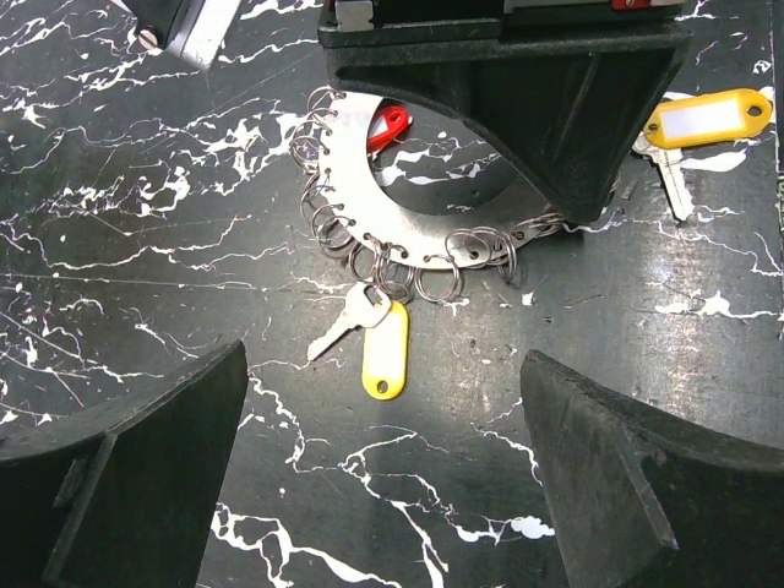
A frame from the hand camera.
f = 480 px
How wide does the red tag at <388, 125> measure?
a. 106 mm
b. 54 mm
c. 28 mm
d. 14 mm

c

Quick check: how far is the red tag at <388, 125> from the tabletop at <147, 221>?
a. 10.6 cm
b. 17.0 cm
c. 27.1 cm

b

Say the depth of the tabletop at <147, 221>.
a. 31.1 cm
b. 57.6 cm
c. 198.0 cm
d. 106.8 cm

a

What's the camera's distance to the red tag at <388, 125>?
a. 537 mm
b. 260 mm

b

